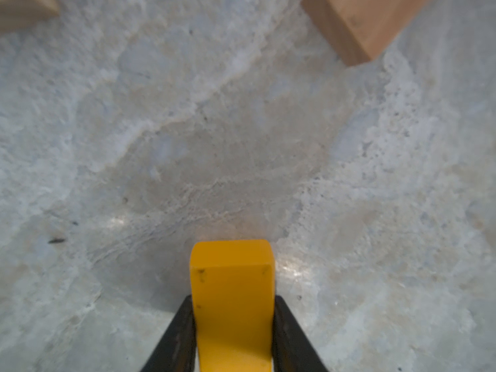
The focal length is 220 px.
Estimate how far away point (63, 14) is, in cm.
6.4
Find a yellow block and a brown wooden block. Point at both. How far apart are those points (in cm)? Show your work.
Yellow block: at (231, 266), depth ≈ 7.2 cm
Brown wooden block: at (360, 7), depth ≈ 5.7 cm
Difference in the image plane ≈ 7.5 cm
Depth difference = 7.2 - 5.7 = 1.5 cm
Total distance = √(difference in the image plane² + depth difference²) = √(7.5² + 1.5²) = 7.6 cm
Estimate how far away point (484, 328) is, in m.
0.110
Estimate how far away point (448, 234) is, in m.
0.093
